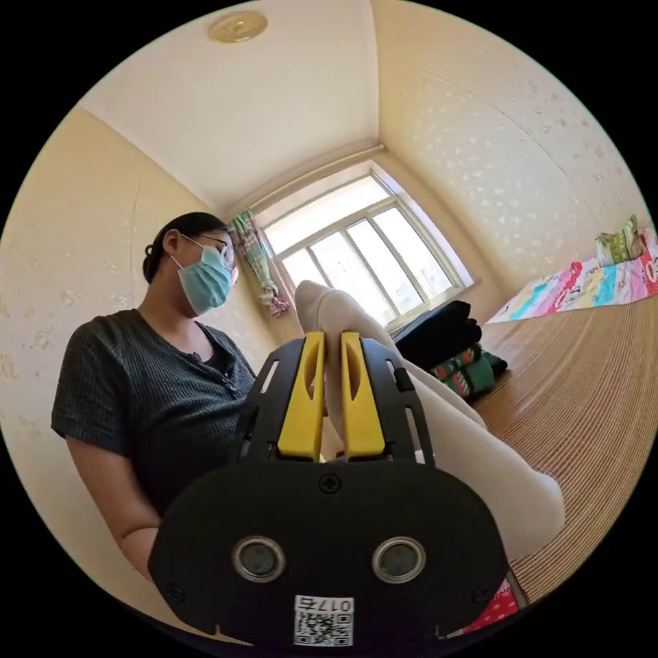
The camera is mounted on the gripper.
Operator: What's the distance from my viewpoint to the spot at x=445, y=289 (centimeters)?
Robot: 182.0 centimeters
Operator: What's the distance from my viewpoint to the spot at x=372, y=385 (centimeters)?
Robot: 8.1 centimeters
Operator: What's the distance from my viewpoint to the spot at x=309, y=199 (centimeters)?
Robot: 210.3 centimeters
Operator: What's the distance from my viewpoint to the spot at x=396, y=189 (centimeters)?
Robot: 186.5 centimeters
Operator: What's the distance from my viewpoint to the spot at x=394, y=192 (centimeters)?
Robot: 193.2 centimeters
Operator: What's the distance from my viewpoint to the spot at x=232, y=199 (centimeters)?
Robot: 180.5 centimeters
